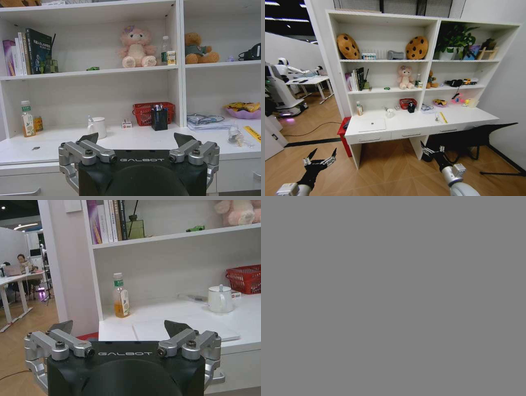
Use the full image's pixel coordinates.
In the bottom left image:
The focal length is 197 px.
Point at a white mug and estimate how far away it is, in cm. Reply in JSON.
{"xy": [220, 299], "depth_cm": 78.8}
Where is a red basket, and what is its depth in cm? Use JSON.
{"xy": [248, 278], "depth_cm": 95.3}
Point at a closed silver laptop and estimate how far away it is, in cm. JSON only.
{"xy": [153, 328], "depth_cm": 72.3}
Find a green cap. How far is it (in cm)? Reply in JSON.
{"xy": [118, 275], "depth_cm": 88.0}
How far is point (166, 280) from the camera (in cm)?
111.7
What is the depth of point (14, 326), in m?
3.119
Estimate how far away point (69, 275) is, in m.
1.100
